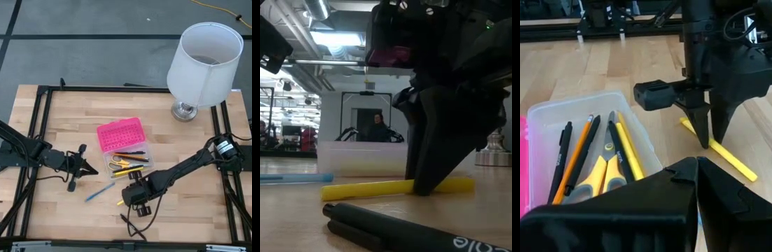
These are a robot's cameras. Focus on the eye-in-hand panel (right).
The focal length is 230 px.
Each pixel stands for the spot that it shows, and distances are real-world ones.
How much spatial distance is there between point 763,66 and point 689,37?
81 mm

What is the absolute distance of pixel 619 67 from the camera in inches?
19.31

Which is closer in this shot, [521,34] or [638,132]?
[638,132]

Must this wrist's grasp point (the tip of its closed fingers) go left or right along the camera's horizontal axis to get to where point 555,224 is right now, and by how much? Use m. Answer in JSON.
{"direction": "left", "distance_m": 0.035}

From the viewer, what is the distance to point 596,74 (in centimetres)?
47.1

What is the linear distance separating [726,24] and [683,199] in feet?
0.66

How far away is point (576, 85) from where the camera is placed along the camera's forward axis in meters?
0.44

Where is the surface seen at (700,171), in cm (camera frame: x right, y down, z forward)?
(2.1, 1.8, 8.7)

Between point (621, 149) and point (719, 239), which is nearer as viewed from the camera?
point (719, 239)

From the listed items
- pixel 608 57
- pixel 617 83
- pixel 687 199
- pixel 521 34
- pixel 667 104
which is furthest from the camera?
pixel 521 34

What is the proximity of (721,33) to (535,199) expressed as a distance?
0.25 meters

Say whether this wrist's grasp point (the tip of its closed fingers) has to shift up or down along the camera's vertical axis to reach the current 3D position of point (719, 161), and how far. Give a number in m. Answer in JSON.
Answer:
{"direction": "down", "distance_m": 0.025}

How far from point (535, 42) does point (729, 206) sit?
67.3cm

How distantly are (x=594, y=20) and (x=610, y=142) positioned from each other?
413 mm

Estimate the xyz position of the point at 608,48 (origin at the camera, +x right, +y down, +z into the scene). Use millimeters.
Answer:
(-90, -189, 564)

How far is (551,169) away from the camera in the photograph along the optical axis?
28.2 cm

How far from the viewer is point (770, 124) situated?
1.088ft

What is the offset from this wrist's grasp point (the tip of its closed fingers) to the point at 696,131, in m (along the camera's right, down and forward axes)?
(0.044, -0.013, 0.179)

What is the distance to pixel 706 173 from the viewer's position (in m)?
0.08

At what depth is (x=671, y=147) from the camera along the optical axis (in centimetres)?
30.9

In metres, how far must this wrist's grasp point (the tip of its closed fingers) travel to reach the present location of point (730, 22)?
0.17

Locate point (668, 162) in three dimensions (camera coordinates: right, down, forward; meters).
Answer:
(0.029, 0.046, 0.290)

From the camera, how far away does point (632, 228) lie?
3.6cm

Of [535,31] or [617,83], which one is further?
[535,31]

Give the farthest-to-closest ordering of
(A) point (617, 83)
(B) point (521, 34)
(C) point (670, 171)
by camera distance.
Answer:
(B) point (521, 34) > (A) point (617, 83) > (C) point (670, 171)

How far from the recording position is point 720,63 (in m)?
0.22

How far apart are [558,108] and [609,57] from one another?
0.784 ft
